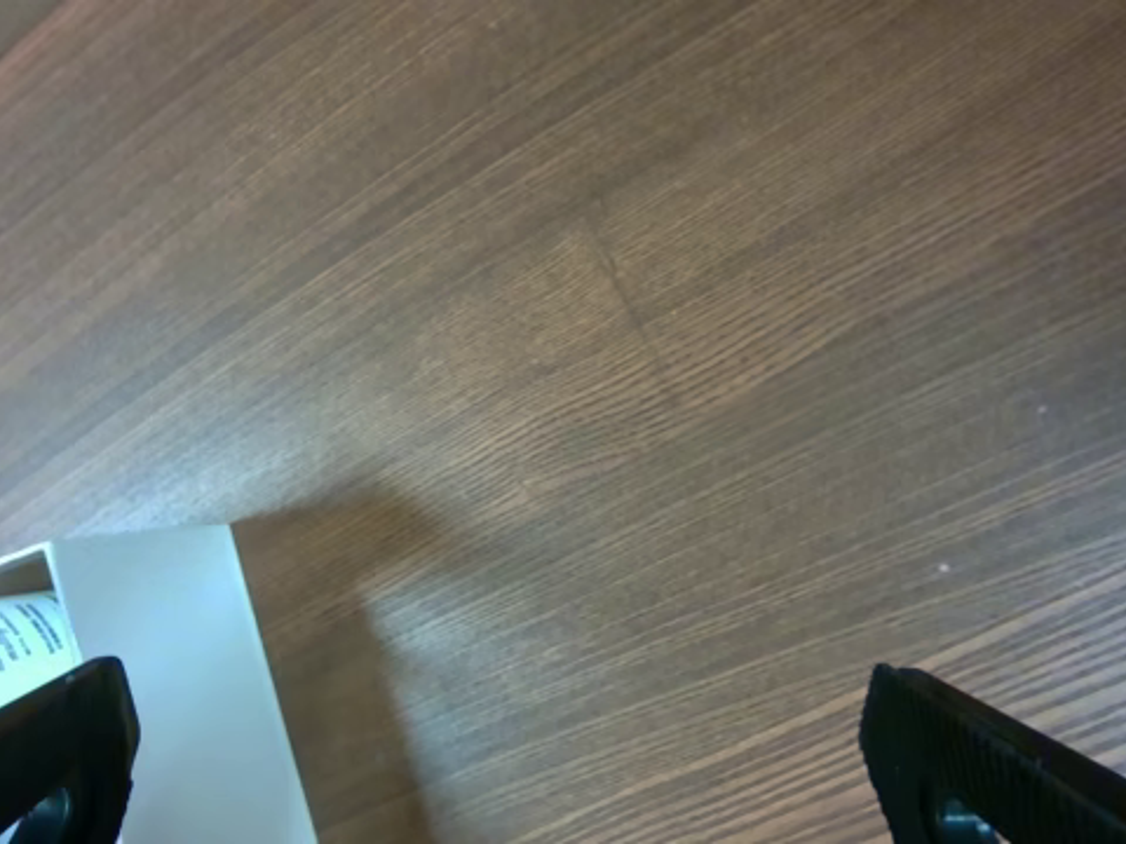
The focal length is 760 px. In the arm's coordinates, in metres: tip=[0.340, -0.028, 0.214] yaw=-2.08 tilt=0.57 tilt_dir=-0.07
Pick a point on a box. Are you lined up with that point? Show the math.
Box: at (153, 594)
Spot straight below the gripper: (669, 550)
Offset right in the image ≈ -0.205 m
Offset up in the image ≈ -0.021 m
Image right, in the arm's axes = (cos(yaw), sin(yaw)) = (cos(-2.08), sin(-2.08)) = (-0.487, -0.873)
Image up, in the arm's axes = (-sin(yaw), cos(yaw)) = (0.873, -0.487)
Move = offset right · image right + offset up · image up = -0.205 · (-0.487, -0.873) + (-0.021) · (0.873, -0.487) = (0.082, 0.189) m
Target = tip + move = (0.340, -0.028) + (0.082, 0.189) = (0.422, 0.161) m
Distance to move = √(0.082² + 0.189²) = 0.206 m
Lined up (within 0.02 m)? 0.206 ≥ 0.02, so no
